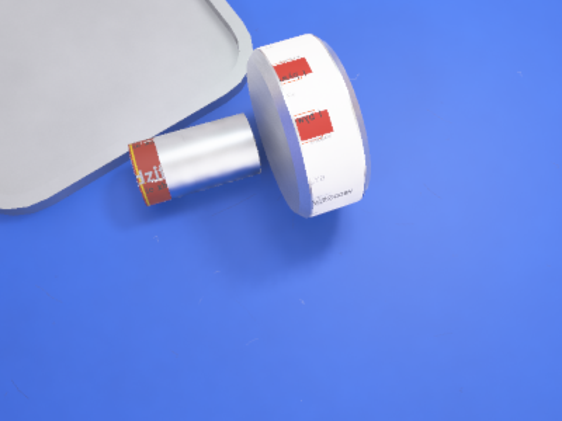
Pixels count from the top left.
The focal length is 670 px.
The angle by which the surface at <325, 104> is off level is 15 degrees.
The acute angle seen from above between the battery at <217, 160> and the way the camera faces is 68 degrees.
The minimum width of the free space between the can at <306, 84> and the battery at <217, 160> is 5 mm.
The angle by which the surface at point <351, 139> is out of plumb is 52 degrees.
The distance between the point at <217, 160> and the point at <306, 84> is 70 mm.
